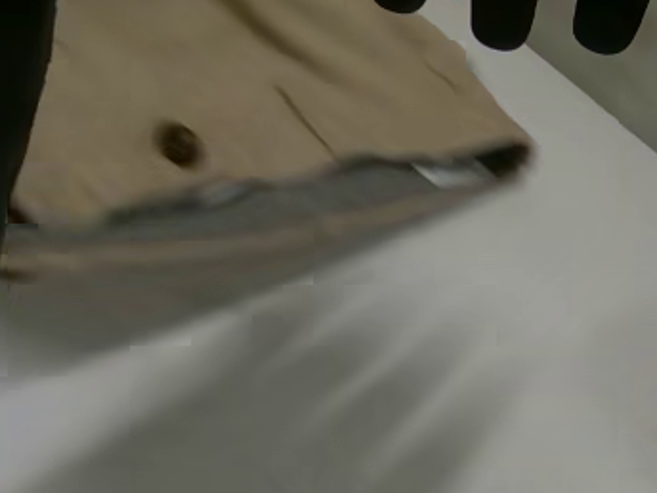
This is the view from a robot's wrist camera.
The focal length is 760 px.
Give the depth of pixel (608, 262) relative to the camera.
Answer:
I'd say 43.0 cm.
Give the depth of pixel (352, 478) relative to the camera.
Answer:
I'd say 23.4 cm.
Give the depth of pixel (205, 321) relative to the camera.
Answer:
I'd say 25.5 cm.
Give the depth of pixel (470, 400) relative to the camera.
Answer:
I'd say 28.7 cm.
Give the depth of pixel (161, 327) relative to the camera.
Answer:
I'd say 24.5 cm.
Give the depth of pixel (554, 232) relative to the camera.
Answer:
I'd say 42.6 cm.
